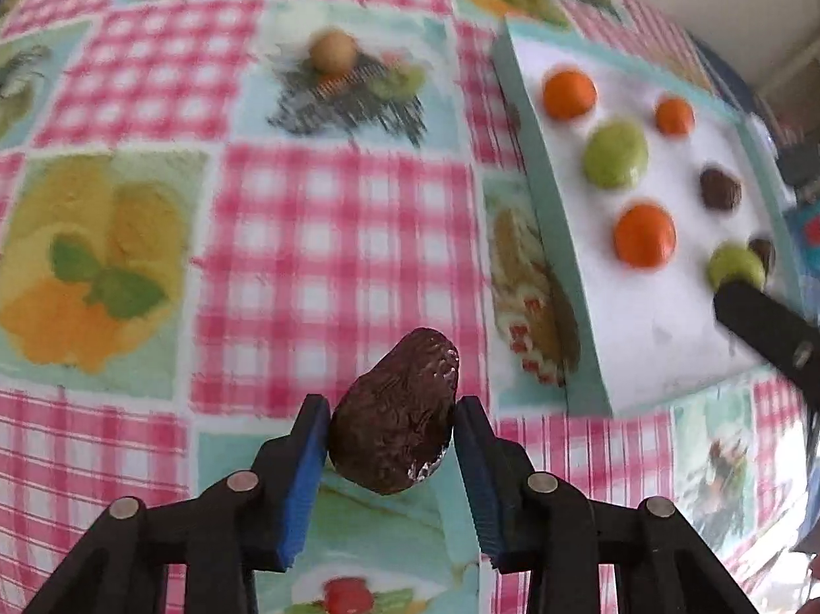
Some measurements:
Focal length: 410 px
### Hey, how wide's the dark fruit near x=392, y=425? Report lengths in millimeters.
The dark fruit near x=392, y=425: about 33 mm.

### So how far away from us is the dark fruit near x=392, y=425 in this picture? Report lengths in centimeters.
Roughly 10.6 cm from the viewpoint.

